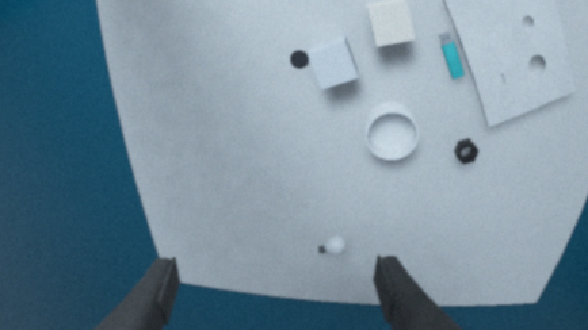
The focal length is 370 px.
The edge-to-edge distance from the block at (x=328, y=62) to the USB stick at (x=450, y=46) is 0.09 meters.
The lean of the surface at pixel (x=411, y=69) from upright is 90 degrees.
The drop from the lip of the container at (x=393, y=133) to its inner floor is 0.02 meters.
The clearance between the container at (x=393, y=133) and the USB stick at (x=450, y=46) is 0.06 meters.
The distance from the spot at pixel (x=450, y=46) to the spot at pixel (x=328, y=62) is 0.13 meters.
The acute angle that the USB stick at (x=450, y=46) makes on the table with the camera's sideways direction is 64 degrees.
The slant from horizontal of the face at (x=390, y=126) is 0 degrees.
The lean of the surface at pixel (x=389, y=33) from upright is 90 degrees.
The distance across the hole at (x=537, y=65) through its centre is 0.02 meters.
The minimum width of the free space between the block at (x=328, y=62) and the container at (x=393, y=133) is 0.05 meters.
